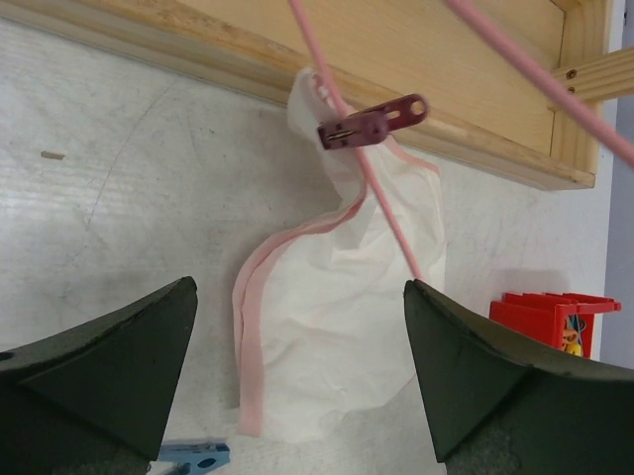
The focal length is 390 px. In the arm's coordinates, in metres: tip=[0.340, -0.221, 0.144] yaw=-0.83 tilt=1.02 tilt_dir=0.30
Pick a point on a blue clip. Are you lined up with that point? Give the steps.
Blue clip: pixel (196, 459)
Where the gripper would land if it went straight down: (201, 266)
Offset right in the picture ≈ -0.004 m
Offset up in the picture ≈ -0.123 m
Picture right, in the arm's axes = (cos(yaw), sin(yaw)) = (cos(-0.83), sin(-0.83)) = (0.675, -0.738)
Picture up, in the arm's axes = (-sin(yaw), cos(yaw)) = (0.738, 0.675)
Move = offset right * picture right + offset up * picture up = -0.004 * (0.675, -0.738) + (-0.123) * (0.738, 0.675) = (-0.093, -0.080) m
New position = tip + move = (0.340, -0.221) + (-0.093, -0.080) = (0.247, -0.301) m
Distance to move = sqrt((-0.093)^2 + (-0.080)^2) = 0.123 m
Lined up (within 0.02 m)? 0.123 >= 0.02, so no
